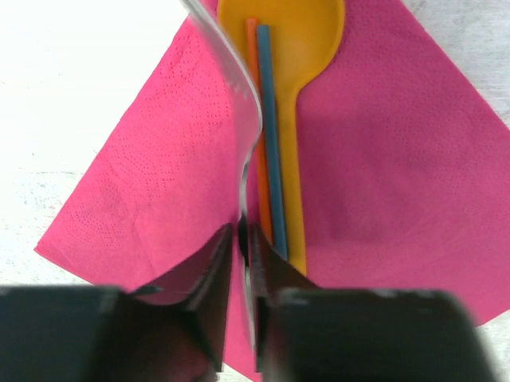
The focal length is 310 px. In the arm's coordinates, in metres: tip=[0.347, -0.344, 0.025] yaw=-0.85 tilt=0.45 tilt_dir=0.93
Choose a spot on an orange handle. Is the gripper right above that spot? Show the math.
Orange handle: at (264, 207)
Spot straight below the gripper: (243, 229)
Offset right in the picture ≈ 0.010 m
Offset up in the picture ≈ 0.015 m
Picture right, in the arm's axes = (cos(yaw), sin(yaw)) = (cos(-0.85), sin(-0.85)) = (0.660, -0.751)
Picture up, in the arm's axes = (-sin(yaw), cos(yaw)) = (0.751, 0.660)
Move = offset right · picture right + offset up · picture up = 0.010 · (0.660, -0.751) + 0.015 · (0.751, 0.660) = (0.018, 0.002) m
Goal = tip + move = (0.347, -0.344) + (0.018, 0.002) = (0.365, -0.342) m
Length of the move = √(0.018² + 0.002²) = 0.018 m
Lined up (within 0.02 m)? 0.018 < 0.02, so yes
